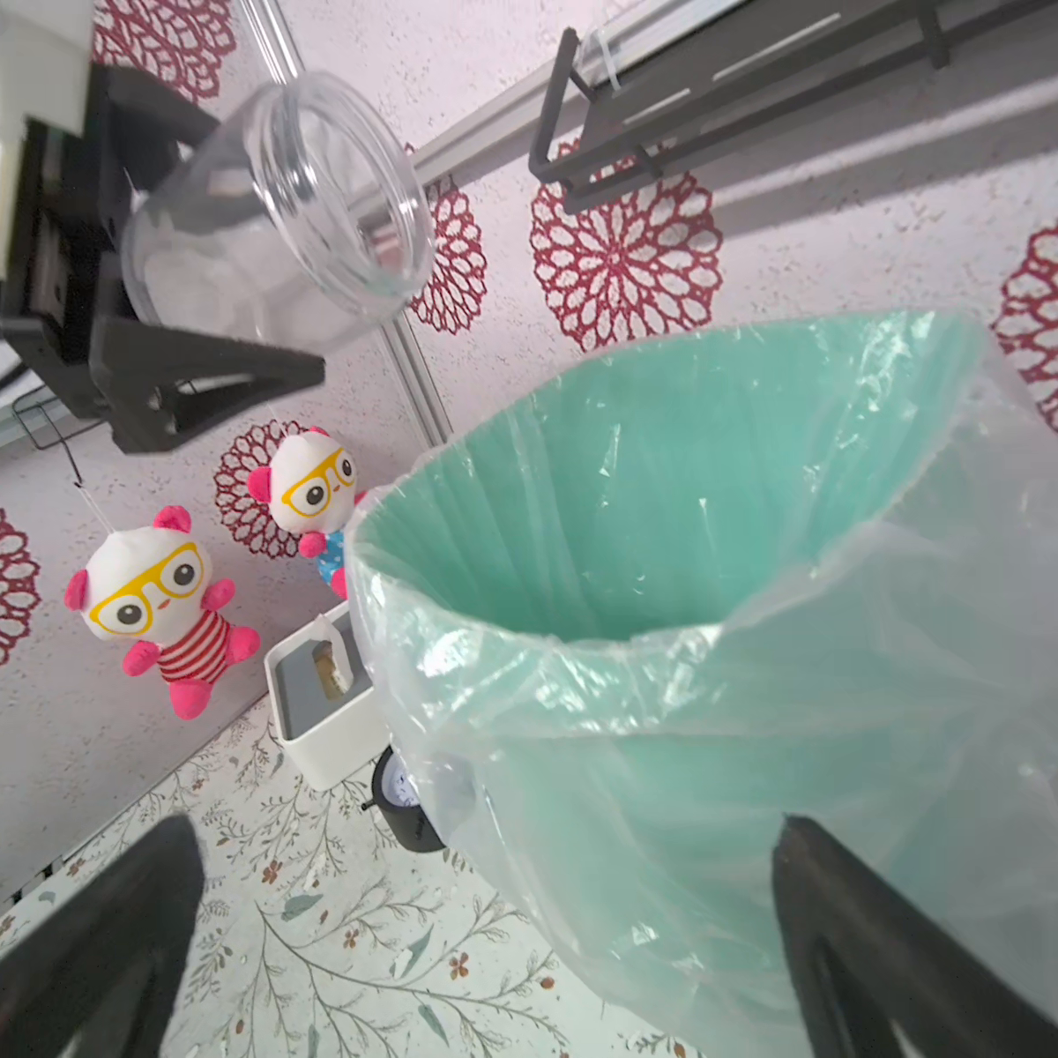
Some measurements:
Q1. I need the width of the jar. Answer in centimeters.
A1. roughly 9.9 cm

